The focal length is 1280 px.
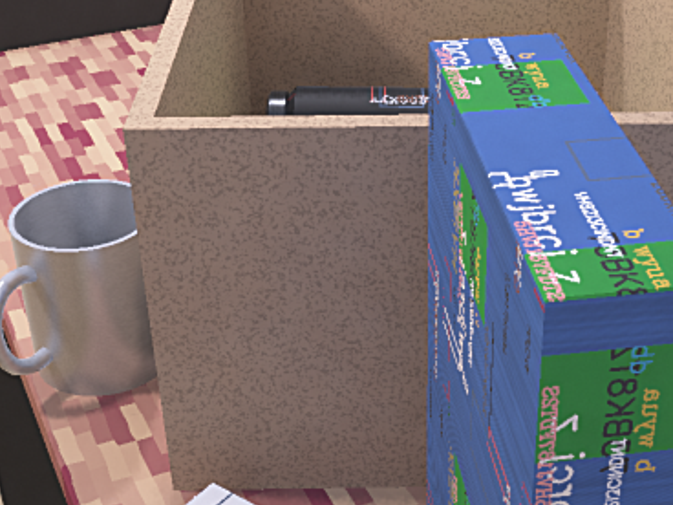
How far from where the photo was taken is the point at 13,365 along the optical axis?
2.472ft

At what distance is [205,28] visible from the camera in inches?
30.49

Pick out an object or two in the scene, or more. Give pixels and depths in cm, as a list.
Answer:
- mug [77, 290]: 74.3 cm

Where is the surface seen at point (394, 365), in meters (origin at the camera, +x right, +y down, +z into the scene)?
(0.030, 0.058, 0.658)

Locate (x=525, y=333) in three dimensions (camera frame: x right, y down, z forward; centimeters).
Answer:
(5.8, 2.5, 39.1)

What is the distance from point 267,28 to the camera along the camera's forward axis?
97.7 centimetres

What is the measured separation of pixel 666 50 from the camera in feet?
2.485

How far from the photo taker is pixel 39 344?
2.561 ft

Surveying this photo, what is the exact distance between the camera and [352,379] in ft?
2.179

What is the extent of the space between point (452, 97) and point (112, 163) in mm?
605

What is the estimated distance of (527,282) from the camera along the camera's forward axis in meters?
0.382

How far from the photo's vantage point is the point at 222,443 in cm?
68.9
